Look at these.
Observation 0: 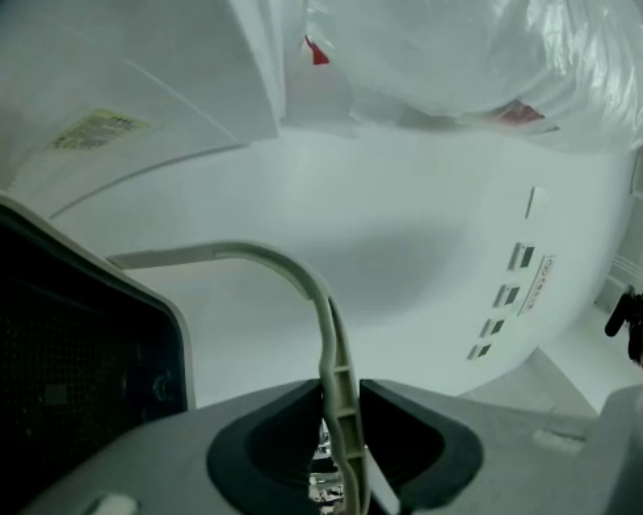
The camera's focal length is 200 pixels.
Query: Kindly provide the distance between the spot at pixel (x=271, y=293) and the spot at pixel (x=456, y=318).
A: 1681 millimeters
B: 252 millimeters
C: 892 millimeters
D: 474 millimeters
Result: D
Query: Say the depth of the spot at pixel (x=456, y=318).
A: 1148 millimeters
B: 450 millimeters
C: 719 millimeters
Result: B
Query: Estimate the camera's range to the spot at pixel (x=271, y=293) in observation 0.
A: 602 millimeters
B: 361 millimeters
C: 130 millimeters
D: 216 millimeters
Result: B
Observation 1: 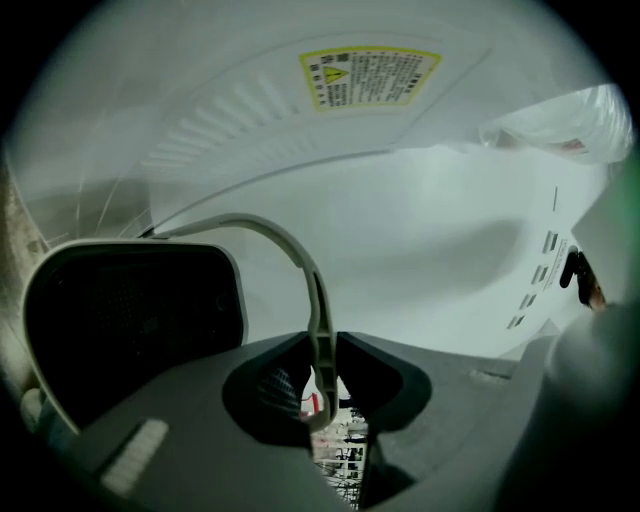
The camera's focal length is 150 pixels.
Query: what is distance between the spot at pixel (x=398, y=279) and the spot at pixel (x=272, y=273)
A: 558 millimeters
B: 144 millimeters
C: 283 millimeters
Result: C
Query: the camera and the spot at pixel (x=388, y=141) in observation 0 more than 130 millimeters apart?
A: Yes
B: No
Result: A
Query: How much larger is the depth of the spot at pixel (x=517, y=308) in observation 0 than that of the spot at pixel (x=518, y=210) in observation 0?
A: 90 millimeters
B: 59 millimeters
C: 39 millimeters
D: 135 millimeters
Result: D
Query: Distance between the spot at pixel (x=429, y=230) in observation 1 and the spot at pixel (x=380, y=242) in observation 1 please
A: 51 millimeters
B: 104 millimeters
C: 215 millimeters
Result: B
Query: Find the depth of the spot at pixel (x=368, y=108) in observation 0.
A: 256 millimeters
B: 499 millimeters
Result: A
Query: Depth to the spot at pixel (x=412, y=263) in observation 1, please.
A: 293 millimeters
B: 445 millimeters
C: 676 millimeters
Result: A
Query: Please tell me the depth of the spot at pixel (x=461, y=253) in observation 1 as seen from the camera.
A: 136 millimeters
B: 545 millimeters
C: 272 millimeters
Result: C
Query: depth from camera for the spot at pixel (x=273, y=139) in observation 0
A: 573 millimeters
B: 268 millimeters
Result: B
